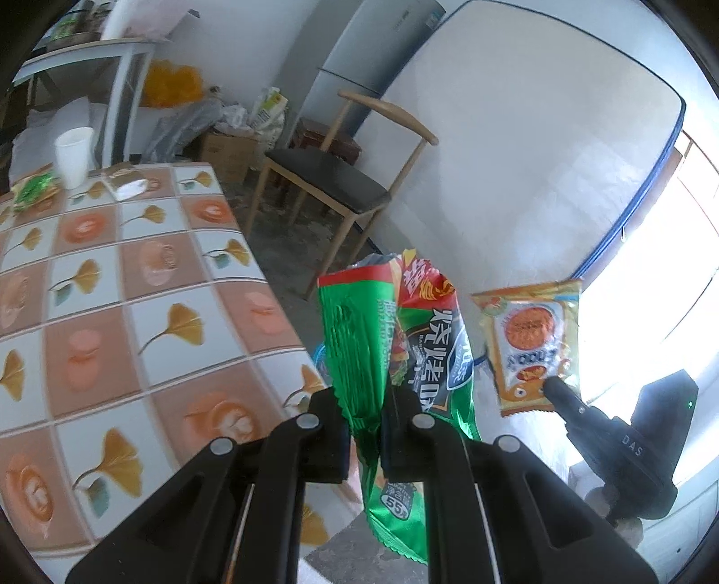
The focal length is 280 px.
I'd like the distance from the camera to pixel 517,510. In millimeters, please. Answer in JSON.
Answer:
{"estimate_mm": 42}
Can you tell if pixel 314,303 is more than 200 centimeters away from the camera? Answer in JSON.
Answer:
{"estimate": false}
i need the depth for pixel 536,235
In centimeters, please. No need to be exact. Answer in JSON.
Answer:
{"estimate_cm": 92}
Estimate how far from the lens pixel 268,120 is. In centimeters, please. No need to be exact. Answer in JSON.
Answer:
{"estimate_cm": 129}
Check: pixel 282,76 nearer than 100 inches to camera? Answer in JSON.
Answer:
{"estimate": true}
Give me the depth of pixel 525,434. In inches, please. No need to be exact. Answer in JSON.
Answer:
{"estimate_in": 42}
